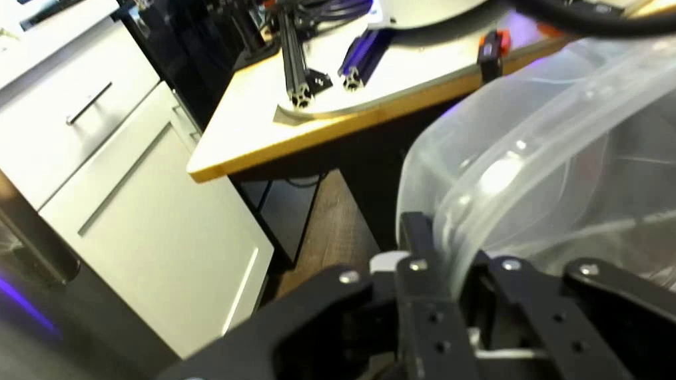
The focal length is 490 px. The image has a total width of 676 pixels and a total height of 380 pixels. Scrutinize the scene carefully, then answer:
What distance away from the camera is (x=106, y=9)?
1032 millimetres

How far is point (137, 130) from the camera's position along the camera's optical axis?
3.605ft

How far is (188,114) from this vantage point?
1264mm

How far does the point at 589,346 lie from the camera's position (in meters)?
0.089

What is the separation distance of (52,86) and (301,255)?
0.992 meters

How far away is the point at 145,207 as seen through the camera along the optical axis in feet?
3.578

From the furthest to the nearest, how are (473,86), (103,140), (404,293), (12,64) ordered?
1. (103,140)
2. (12,64)
3. (473,86)
4. (404,293)

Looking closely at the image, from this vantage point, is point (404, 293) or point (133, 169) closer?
point (404, 293)

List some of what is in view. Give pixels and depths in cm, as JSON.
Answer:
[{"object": "wooden-edged table", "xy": [240, 128], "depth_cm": 63.6}]

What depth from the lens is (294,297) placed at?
113 millimetres

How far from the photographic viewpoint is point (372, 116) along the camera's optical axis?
1.742 feet

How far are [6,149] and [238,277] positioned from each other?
2.339 ft

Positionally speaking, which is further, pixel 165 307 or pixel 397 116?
pixel 165 307

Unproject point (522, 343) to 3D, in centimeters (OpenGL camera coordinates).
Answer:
(3.7, -3.1, -9.7)

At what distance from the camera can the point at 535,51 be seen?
0.475 meters

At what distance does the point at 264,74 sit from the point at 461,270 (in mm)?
669

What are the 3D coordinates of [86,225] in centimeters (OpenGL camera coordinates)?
(-47.6, -6.7, -93.2)

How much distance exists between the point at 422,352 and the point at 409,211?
0.297 feet
